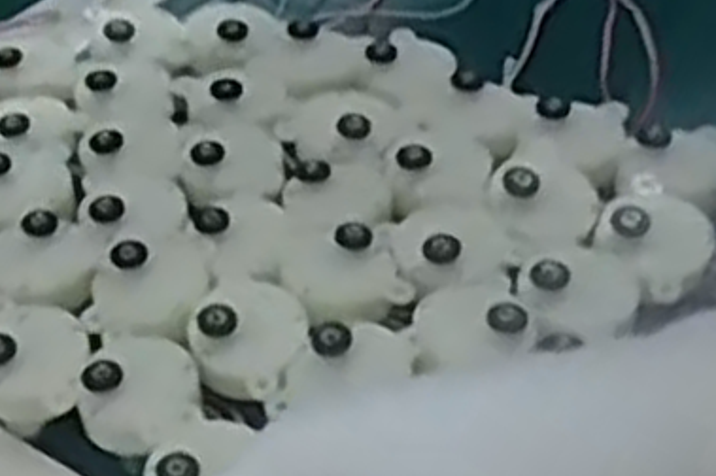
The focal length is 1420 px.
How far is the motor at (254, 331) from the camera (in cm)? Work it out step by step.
Opposite edges: (186, 333), (308, 333)
Physical span ≈ 3.3 cm
Apparent span = 308 − 186 = 122 px
Depth = focal length × physical span ÷ apparent span = 1420 × 3.3 ÷ 122 = 38.4 cm
